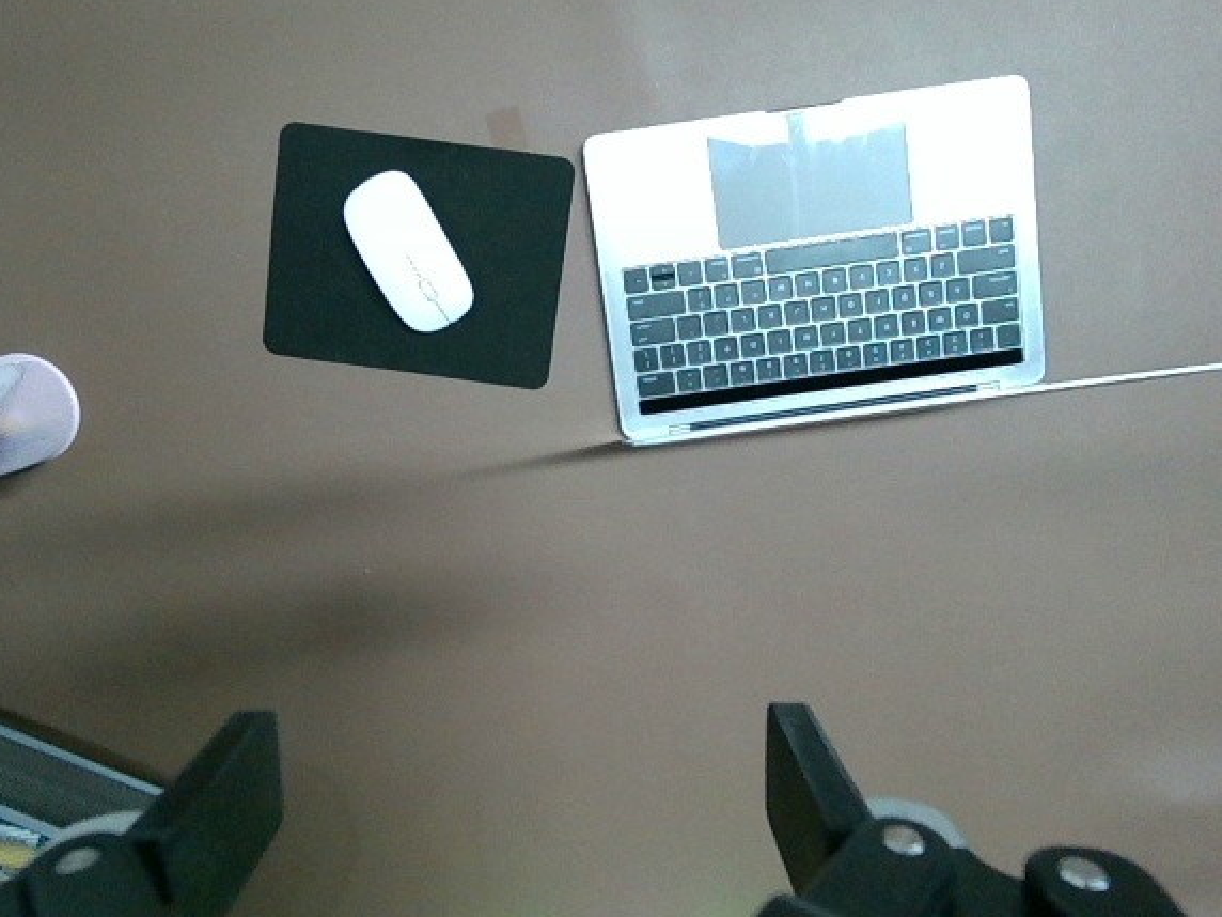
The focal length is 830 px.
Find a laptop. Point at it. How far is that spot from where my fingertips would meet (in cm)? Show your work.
Where the fingertips would meet: pixel (527, 726), depth ≈ 16.4 cm
Laptop: pixel (821, 263), depth ≈ 57.0 cm
Forward = object depth - fingertip depth = 57.0 - 16.4 = 40.6 cm
Right of the fingertips ≈ 17.7 cm
Down from the fingertips ≈ -16.5 cm
Total distance = √(forward² + right² + down²) = √(40.6² + 17.7² + (-16.5)²) = 47.3 cm
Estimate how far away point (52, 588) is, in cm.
62.2
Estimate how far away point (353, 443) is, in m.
0.60
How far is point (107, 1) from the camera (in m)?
0.56
